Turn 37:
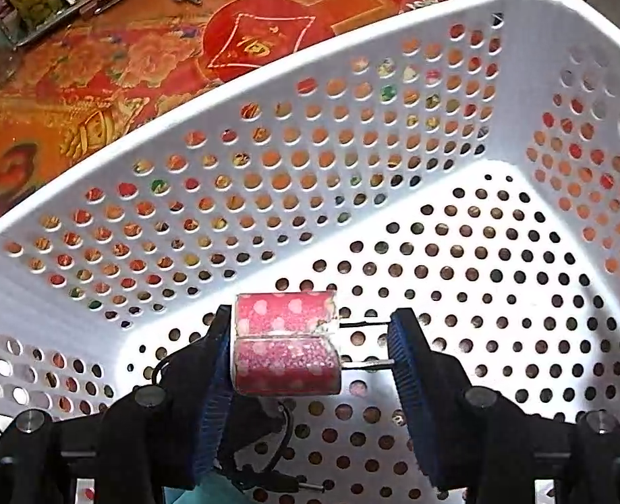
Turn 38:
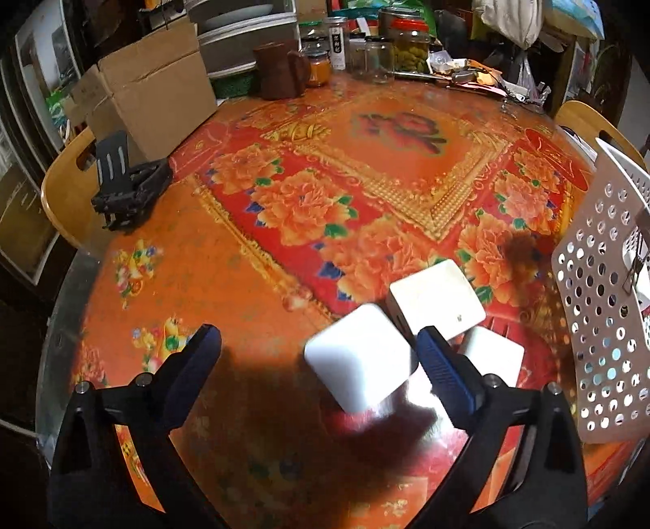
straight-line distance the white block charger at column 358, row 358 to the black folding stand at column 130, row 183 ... 28.6 centimeters.
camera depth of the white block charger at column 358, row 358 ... 11.3 centimeters.
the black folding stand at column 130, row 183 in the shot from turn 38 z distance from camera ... 21.5 centimeters.
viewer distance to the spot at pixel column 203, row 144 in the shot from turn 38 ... 33.1 centimeters.
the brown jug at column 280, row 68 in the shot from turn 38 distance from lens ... 34.7 centimeters.
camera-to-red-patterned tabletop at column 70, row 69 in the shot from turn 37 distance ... 38.2 centimeters.
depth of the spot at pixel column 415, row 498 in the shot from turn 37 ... 17.3 centimeters.
